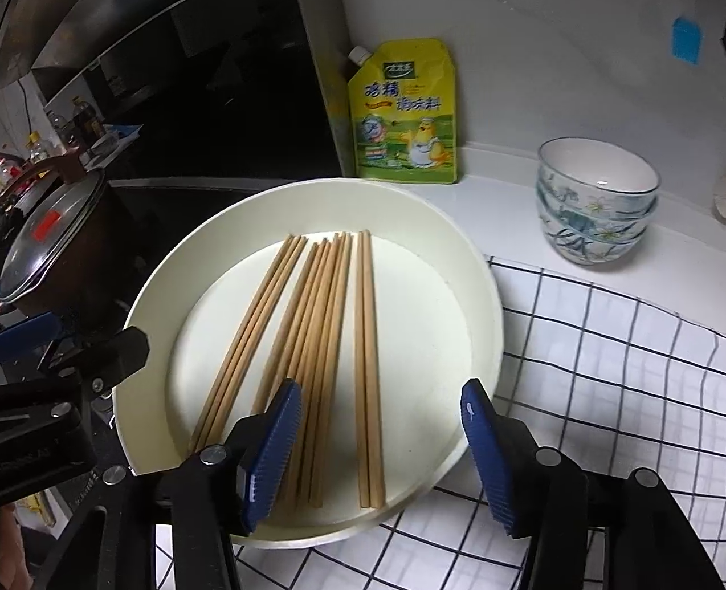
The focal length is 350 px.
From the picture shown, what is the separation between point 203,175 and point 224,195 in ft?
0.26

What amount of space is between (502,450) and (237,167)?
50.1cm

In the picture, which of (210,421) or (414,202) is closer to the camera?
(210,421)

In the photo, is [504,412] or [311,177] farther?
[311,177]

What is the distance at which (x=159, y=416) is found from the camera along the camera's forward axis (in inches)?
9.51

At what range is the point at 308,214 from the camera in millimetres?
327

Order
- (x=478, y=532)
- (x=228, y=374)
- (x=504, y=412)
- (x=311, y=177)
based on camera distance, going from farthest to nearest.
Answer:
(x=311, y=177)
(x=228, y=374)
(x=504, y=412)
(x=478, y=532)

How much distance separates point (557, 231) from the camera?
0.27 metres

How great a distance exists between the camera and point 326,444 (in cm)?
21.9

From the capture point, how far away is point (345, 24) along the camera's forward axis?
0.31 meters

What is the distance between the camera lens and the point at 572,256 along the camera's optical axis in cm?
28.1

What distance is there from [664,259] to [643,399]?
182mm

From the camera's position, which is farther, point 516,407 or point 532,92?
point 532,92

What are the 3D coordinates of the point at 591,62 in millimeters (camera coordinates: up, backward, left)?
(234, -233, -220)

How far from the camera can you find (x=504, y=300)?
281 millimetres

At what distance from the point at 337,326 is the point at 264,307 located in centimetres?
7.1

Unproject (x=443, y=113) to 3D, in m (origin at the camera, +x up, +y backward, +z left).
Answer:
(0.202, -0.343, -0.087)

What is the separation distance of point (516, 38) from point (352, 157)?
0.24 metres

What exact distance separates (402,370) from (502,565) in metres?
0.16

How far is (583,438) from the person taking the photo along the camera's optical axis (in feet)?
0.67

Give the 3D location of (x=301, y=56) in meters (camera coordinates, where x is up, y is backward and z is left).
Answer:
(0.239, -0.288, 0.065)

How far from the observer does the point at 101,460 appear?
0.26 metres

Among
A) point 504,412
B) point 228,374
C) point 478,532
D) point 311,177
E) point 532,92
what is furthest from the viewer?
point 311,177
